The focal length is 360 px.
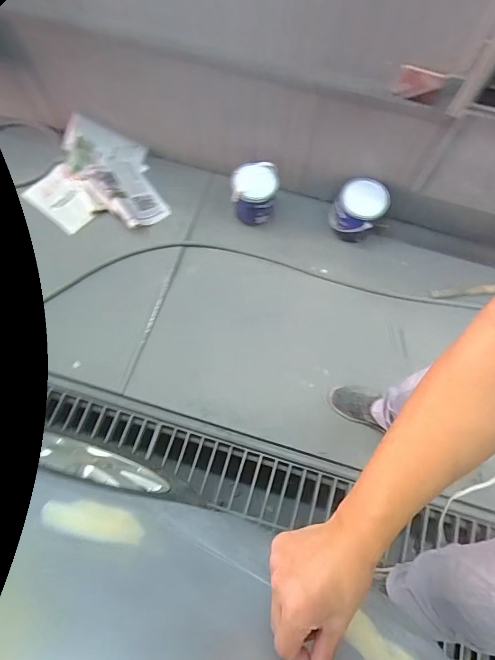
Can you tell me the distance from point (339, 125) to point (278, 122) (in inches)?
7.28

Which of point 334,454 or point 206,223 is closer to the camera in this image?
point 334,454

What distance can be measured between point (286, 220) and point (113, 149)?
674 millimetres

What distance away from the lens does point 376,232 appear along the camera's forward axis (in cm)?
130.4

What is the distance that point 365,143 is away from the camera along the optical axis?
1.145 meters

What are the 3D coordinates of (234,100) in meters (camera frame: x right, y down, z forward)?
(-0.036, -0.659, 1.045)

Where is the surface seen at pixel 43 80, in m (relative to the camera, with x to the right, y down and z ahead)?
(-0.645, -0.787, 1.148)

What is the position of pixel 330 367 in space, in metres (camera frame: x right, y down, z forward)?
(0.269, 0.122, 1.174)

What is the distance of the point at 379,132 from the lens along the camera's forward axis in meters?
1.087

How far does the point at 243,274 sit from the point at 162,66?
62.9cm

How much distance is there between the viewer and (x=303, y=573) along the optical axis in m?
0.326

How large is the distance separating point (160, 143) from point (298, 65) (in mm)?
617

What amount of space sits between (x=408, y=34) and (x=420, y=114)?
173 millimetres

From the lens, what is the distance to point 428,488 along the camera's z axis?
32.1 cm

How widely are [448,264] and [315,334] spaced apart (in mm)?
523

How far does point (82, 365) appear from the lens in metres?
1.122

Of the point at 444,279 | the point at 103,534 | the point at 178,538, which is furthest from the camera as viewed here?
the point at 444,279

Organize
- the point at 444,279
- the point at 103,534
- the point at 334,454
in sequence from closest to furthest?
the point at 103,534 → the point at 334,454 → the point at 444,279

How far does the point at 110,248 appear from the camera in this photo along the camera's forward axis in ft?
4.212

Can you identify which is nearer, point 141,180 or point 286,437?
point 286,437

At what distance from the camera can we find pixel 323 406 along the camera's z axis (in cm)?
111.9

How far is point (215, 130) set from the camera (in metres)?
1.192

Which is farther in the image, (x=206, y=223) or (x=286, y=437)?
(x=206, y=223)
